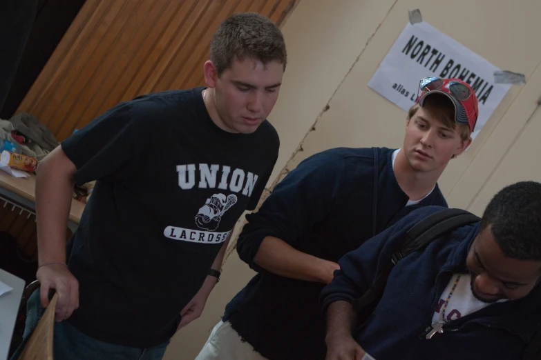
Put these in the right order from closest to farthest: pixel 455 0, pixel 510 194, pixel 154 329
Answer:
pixel 510 194
pixel 154 329
pixel 455 0

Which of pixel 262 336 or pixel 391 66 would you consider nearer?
pixel 262 336

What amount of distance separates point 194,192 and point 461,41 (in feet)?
5.73

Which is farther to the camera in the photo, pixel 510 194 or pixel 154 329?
pixel 154 329

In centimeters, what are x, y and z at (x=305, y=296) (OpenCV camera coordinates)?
(12, 40, 173)

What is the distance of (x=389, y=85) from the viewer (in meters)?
2.61

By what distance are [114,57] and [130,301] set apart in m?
2.17

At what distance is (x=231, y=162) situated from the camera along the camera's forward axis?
1.53 meters

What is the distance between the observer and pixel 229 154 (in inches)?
60.1

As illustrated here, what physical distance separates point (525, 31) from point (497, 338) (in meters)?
1.81

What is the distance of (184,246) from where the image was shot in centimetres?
149

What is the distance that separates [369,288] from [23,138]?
2.37 m

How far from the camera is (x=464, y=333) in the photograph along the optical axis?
127 centimetres

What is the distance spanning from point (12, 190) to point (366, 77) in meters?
1.94

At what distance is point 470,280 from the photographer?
1299 mm

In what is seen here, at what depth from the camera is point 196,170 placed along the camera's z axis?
1.47 metres

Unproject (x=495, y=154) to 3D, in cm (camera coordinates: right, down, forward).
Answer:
(117, -13, 258)

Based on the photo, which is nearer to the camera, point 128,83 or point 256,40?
point 256,40

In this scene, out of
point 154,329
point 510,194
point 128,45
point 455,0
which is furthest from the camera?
point 128,45

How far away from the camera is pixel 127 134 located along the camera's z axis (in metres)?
1.36

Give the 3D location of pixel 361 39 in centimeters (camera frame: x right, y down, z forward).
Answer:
(49, -75, 267)

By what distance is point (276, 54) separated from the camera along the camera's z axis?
143cm

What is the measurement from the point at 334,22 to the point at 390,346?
1977 millimetres
